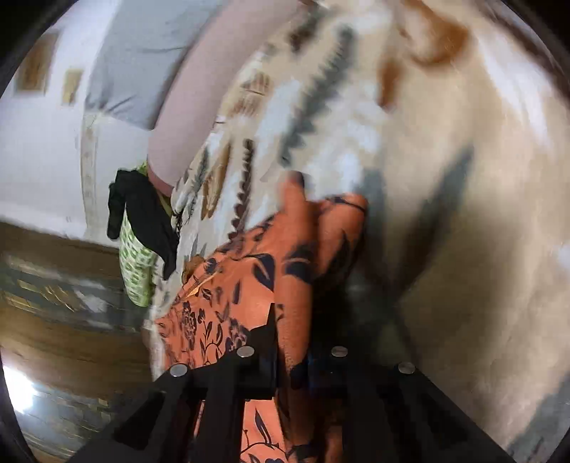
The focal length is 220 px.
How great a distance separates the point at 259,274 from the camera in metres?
0.143

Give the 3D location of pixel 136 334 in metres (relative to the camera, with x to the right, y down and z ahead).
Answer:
(-0.965, 0.536, 1.074)

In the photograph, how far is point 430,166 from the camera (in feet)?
0.284

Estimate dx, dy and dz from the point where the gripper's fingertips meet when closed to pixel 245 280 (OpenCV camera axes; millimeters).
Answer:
(-32, -15, 27)

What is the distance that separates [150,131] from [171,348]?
2.650 feet

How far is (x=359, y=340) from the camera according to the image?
105 millimetres

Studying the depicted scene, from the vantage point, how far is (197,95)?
0.391m

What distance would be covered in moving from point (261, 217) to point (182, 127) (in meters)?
0.442

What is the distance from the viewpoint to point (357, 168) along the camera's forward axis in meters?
0.131

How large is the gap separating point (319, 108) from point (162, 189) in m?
0.629

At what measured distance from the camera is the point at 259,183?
245 millimetres

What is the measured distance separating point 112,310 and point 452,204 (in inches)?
61.72

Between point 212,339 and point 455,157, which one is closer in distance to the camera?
point 455,157

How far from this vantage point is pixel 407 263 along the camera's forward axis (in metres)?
0.094

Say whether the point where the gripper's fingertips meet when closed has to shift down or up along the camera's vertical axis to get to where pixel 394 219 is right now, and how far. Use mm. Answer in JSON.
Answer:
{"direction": "up", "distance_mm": 52}

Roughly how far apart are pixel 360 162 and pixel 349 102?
69 mm

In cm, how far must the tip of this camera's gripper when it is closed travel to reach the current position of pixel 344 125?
14.2

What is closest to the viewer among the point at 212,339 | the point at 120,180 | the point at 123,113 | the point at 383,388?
the point at 383,388

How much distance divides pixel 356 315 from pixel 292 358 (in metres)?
0.050

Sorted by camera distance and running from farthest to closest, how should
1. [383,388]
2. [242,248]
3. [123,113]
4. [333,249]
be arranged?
[123,113] → [242,248] → [333,249] → [383,388]

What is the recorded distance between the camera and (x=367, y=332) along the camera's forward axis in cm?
10.3

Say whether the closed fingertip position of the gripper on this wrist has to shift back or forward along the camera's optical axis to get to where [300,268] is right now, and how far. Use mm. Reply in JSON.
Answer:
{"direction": "back", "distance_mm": 42}

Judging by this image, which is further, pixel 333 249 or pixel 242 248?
pixel 242 248

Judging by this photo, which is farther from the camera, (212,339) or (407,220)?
(212,339)

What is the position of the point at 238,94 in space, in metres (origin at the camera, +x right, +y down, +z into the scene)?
(-0.104, -0.326, 0.364)

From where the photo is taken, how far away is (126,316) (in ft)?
3.538

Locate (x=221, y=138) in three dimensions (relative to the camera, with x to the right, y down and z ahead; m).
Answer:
(-0.139, -0.236, 0.402)
